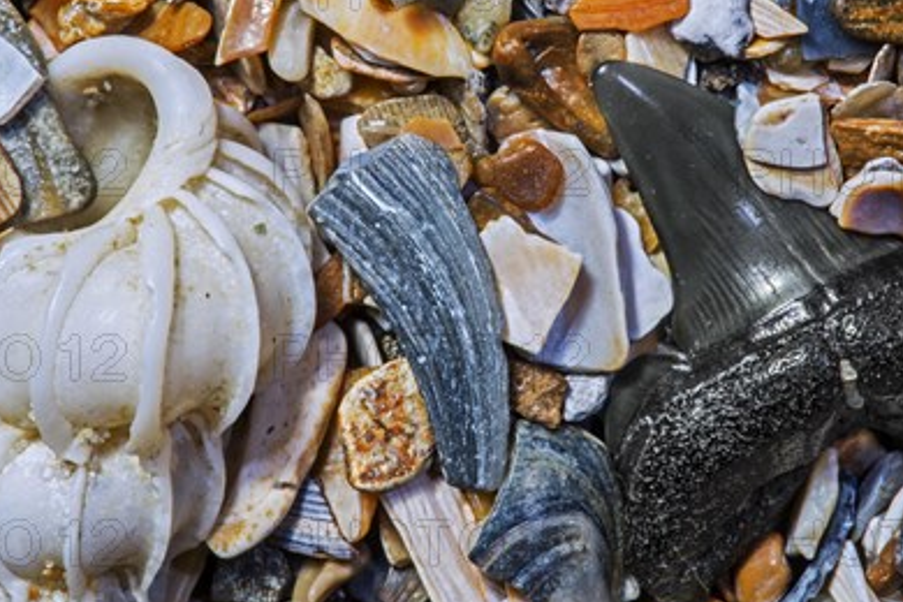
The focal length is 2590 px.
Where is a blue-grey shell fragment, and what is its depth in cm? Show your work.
Location: (427, 295)
Edge pixels: (376, 151), (496, 485)
Span in the image = √((496 − 376)² + (485 − 151)²) = 355 px
Physical span ≈ 1.1 cm
Distance from the camera = focal length × physical span / span in the image = 2590 × 1.1 / 355 = 8.0 cm
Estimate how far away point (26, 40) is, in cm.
8.2
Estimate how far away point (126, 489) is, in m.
0.079
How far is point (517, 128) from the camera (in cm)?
8.4
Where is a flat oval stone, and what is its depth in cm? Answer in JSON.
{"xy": [897, 12], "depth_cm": 8.1}
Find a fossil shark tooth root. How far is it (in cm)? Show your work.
Location: (765, 341)
Edge pixels: (700, 596), (732, 109)
Span in the image = √((732 − 700)² + (596 − 109)²) = 488 px
Physical span ≈ 1.5 cm
Distance from the camera = focal length × physical span / span in the image = 2590 × 1.5 / 488 = 8.0 cm
